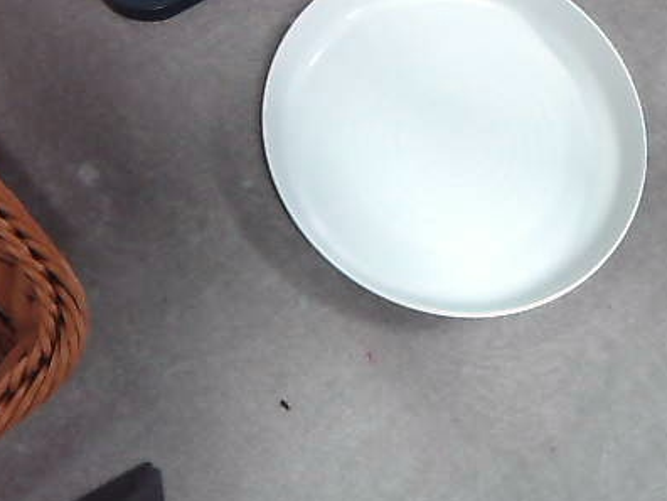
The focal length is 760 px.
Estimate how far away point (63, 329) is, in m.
0.270
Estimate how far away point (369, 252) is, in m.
0.357
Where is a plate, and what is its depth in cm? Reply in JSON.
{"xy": [457, 125], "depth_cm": 38.3}
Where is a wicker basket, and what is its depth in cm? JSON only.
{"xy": [4, 296], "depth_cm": 30.2}
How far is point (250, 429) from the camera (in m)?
0.334
